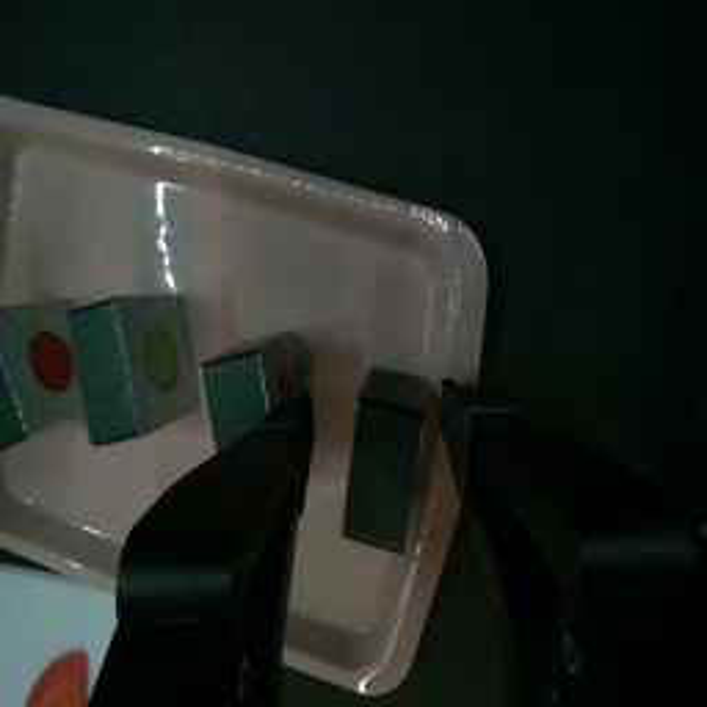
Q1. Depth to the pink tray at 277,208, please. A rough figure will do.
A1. ~17 cm

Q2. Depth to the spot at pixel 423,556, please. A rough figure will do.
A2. ~17 cm

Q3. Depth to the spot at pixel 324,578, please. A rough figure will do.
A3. ~19 cm

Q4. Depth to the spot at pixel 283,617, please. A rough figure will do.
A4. ~11 cm

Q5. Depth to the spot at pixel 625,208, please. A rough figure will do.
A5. ~15 cm

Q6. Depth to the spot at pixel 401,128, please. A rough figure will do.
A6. ~16 cm

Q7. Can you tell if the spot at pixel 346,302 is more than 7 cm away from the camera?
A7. Yes

